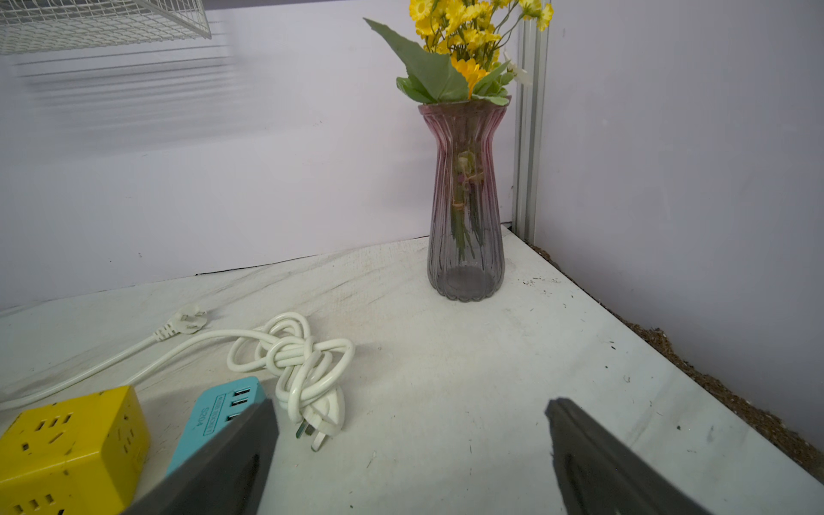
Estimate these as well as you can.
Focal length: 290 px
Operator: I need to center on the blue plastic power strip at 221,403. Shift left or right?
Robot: Looks like left.
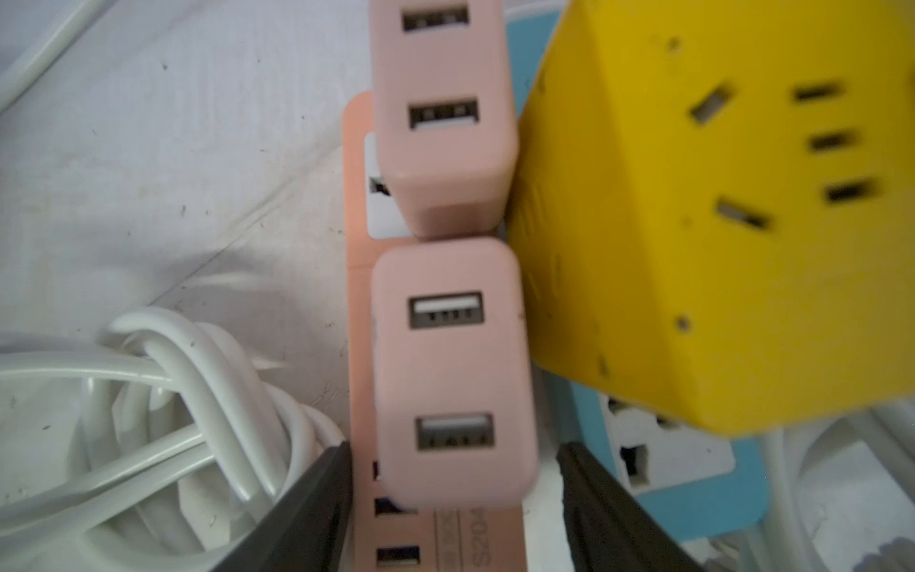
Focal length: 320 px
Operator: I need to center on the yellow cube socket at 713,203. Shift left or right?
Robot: Looks like right.
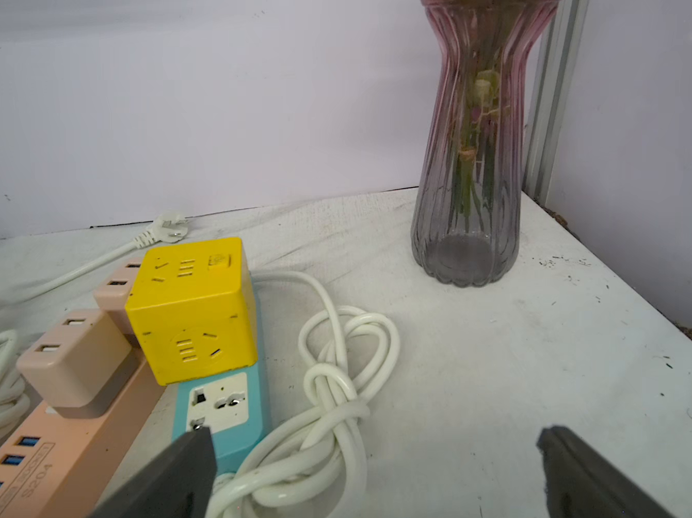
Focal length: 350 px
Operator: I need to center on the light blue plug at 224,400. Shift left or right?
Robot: Looks like left.
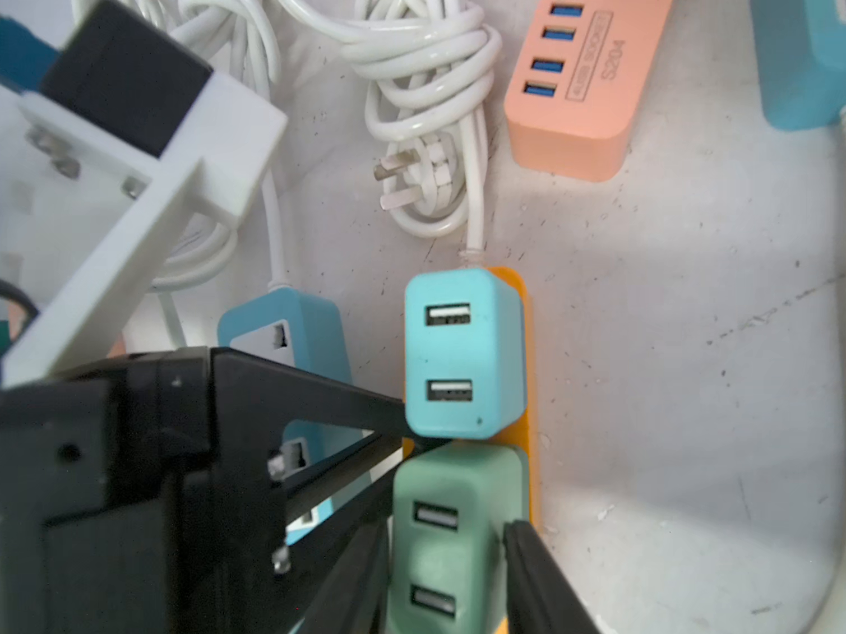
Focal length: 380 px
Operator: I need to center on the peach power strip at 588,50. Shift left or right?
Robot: Looks like right.
